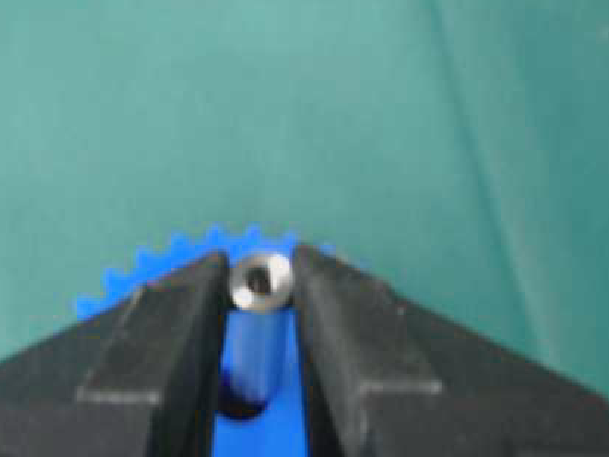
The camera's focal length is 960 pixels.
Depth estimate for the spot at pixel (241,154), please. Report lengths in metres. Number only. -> 0.258
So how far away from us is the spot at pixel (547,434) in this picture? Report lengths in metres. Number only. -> 0.085
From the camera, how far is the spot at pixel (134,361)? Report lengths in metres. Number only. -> 0.098
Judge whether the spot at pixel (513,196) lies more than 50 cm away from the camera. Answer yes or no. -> No.
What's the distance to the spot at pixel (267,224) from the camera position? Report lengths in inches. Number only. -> 9.8
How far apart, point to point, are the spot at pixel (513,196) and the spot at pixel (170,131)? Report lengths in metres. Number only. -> 0.094
